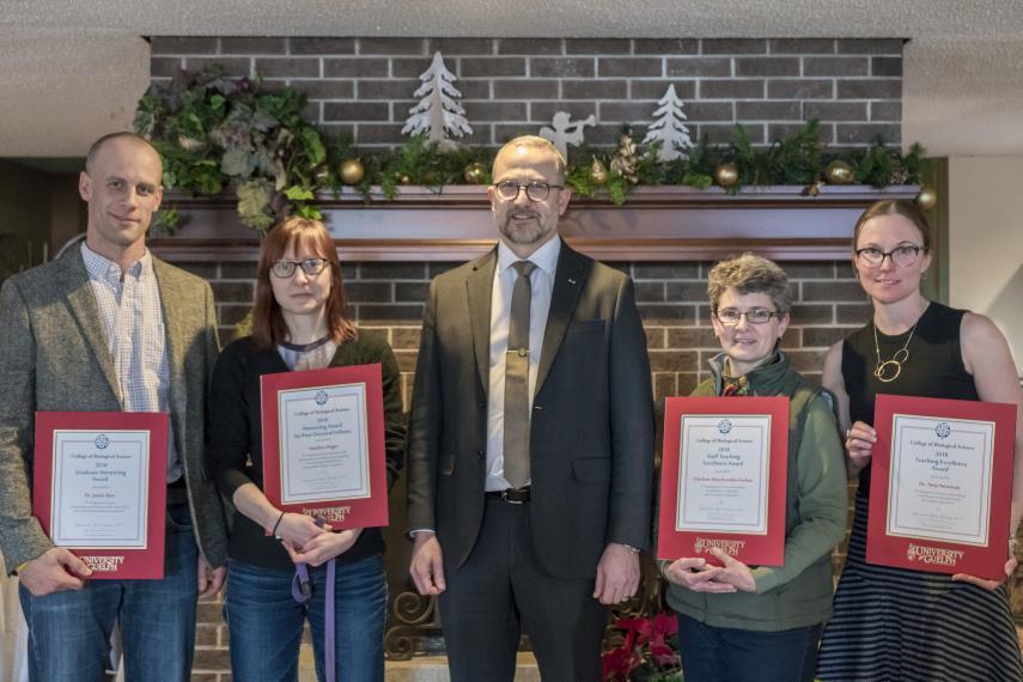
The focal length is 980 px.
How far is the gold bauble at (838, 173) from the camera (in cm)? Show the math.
Edge pixels: (825, 174), (854, 174)
Physical size ≈ 10.0 cm
Size in the image = 854 - 825 = 29 px
Depth = focal length * physical size / size in the image = 980 * 10.0 / 29 = 337.9 cm
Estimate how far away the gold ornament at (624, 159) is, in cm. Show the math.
Edge pixels: (628, 134), (628, 183)
Physical size ≈ 16.9 cm
Size in the image = 183 - 134 = 49 px
Depth = focal length * physical size / size in the image = 980 * 16.9 / 49 = 338.0 cm
